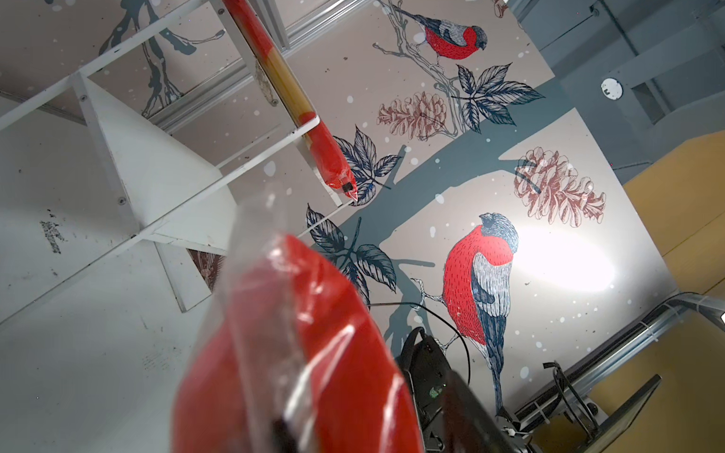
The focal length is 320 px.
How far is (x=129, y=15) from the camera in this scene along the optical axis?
1.631 ft

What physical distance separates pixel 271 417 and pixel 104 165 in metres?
0.351

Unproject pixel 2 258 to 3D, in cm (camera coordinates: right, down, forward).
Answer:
(-38.4, 3.1, 34.1)

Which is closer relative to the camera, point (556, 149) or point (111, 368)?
point (111, 368)

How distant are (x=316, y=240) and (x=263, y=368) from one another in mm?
698

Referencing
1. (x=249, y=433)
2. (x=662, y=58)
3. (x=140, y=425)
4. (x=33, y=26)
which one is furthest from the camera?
(x=662, y=58)

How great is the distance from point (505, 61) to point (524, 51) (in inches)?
1.99

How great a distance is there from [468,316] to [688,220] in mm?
879

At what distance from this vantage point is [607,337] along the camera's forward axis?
80.0 centimetres

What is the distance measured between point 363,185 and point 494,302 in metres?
0.410

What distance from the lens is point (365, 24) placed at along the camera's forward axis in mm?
763

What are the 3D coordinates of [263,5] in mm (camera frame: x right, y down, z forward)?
(-190, -398, 583)

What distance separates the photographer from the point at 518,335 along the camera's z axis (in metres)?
0.792

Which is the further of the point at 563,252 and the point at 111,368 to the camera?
the point at 563,252

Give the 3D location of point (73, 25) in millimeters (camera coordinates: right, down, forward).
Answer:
(-438, -285, 460)

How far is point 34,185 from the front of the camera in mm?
420

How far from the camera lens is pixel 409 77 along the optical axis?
760 mm

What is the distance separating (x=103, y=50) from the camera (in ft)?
1.713

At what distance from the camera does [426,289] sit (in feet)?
2.556

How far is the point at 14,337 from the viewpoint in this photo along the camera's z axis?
318mm

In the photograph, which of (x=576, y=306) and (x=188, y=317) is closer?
(x=188, y=317)

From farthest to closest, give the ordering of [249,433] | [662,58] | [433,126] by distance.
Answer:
[662,58] → [433,126] → [249,433]

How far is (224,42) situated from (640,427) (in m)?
1.317
